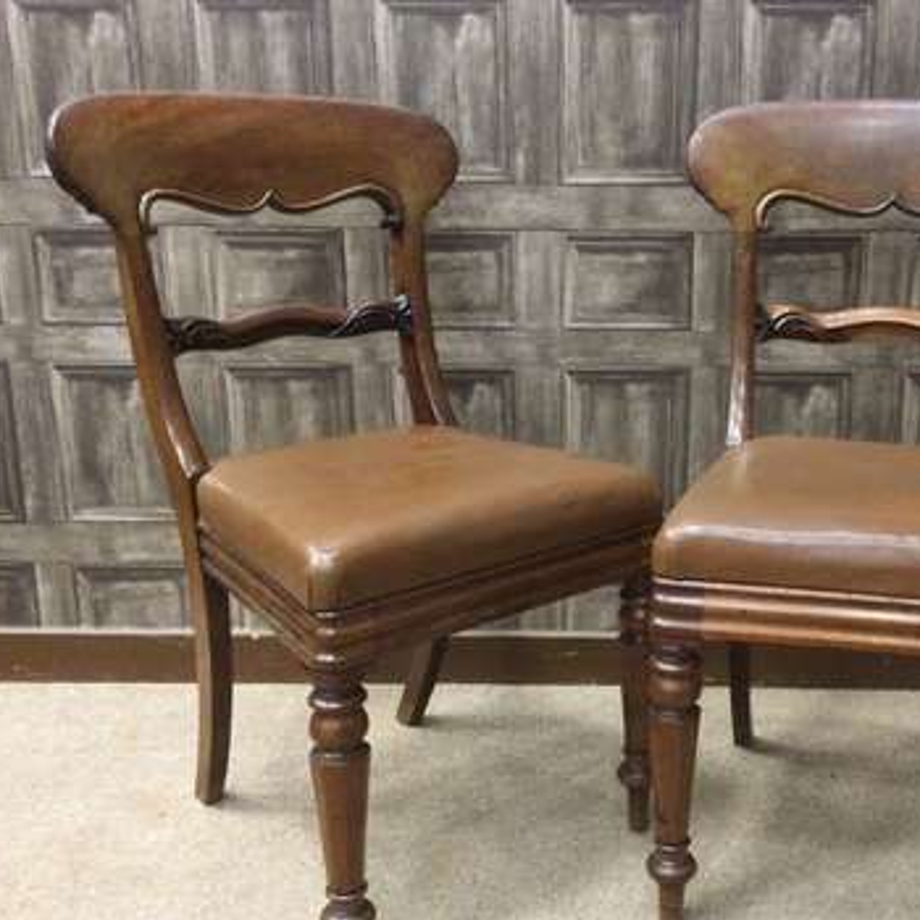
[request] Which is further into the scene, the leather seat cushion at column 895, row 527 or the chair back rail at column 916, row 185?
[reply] The chair back rail.
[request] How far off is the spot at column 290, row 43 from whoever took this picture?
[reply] Around 6.4 feet.
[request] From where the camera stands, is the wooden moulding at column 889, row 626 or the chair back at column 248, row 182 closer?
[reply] The wooden moulding.
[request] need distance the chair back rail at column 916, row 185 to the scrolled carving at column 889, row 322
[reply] Around 0.5 feet.
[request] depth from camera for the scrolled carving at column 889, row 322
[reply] Around 5.8 feet.
